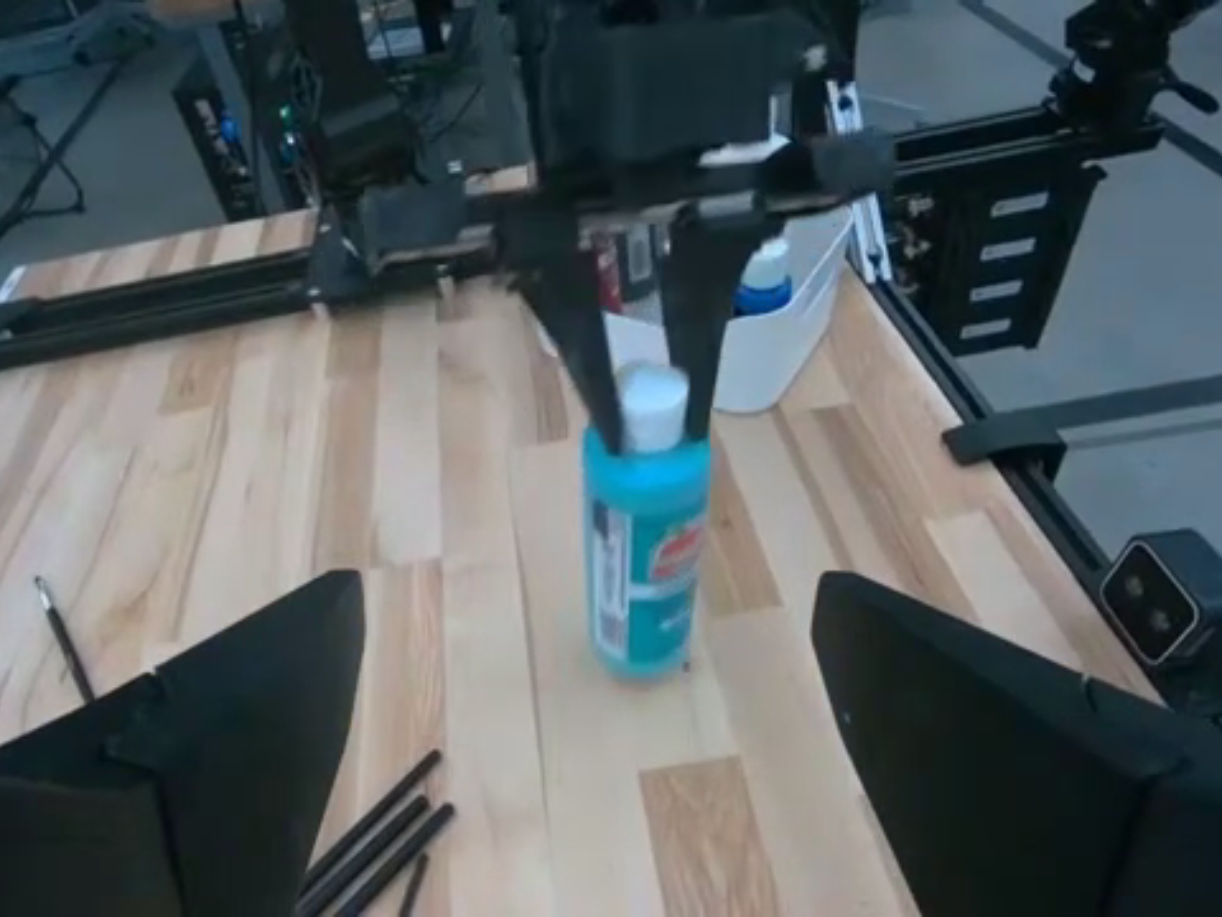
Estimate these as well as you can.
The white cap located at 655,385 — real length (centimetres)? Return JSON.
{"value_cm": 3.2}

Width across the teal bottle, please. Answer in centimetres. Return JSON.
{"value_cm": 4.7}

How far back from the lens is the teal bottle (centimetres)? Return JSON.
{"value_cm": 29.9}

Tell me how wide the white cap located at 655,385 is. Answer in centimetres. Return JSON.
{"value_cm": 2.2}

